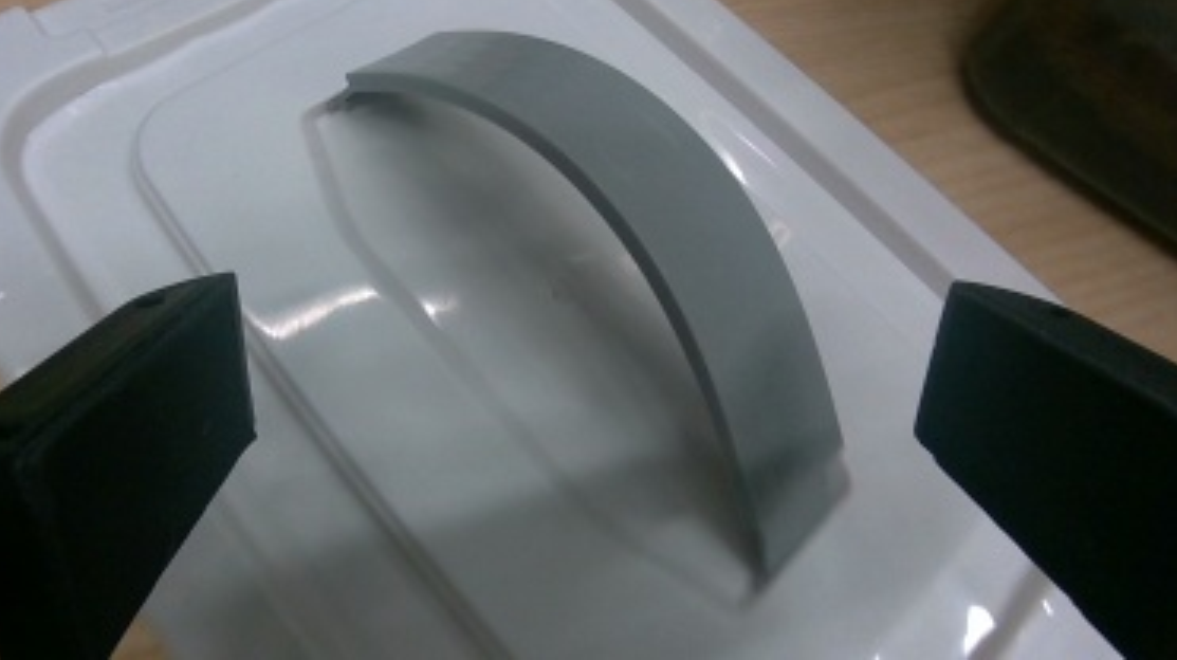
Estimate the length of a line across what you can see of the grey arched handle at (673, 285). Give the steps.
True size ≈ 12.2 cm
Edges: (456, 33), (843, 483)
Size in pixels = sqrt((843 - 456)^2 + (483 - 33)^2) = 594 px
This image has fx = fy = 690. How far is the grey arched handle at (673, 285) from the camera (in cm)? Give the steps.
Distance = focal length * true size / size in pixels = 690 * 12.2 / 594 = 14.2 cm
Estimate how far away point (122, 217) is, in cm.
14.2
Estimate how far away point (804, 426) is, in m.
0.129
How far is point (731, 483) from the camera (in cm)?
13.3
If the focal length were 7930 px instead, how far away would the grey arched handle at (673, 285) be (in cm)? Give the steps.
Distance = focal length * true size / size in pixels = 7930 * 12.2 / 594 = 162.9 cm
